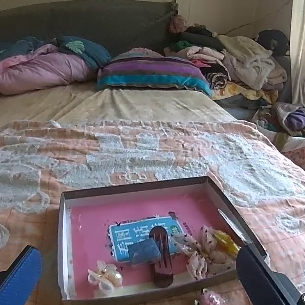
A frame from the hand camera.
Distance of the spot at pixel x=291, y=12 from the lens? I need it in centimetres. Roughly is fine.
145 centimetres.
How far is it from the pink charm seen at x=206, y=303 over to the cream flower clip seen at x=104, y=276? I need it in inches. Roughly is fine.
5 inches.
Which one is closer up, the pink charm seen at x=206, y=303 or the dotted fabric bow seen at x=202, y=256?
The pink charm.
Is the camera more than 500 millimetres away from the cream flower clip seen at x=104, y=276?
No.
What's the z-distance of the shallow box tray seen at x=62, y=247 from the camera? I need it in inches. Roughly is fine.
13 inches.
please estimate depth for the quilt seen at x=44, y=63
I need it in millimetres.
1175 millimetres.
